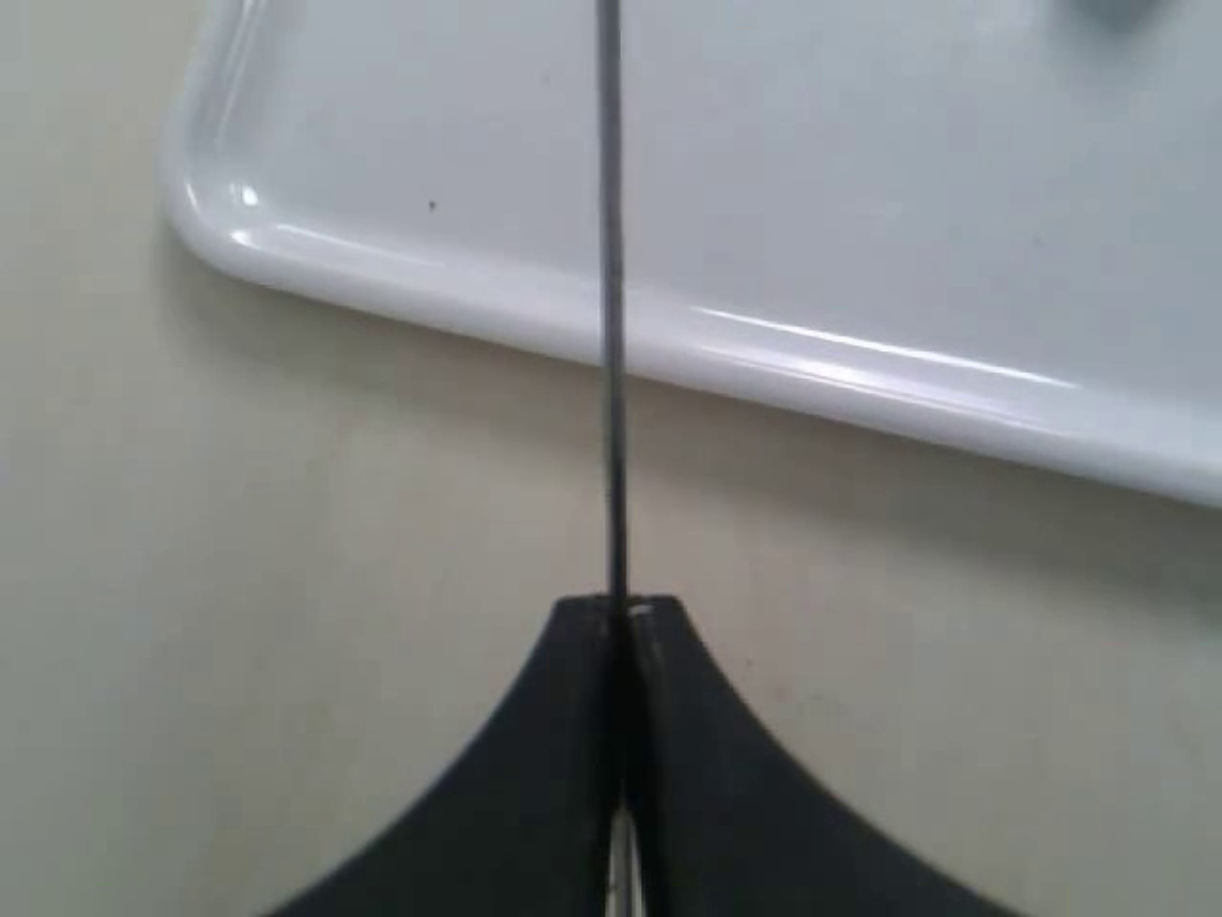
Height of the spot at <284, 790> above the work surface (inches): 0.0
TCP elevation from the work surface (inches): 2.3
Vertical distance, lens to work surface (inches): 7.1
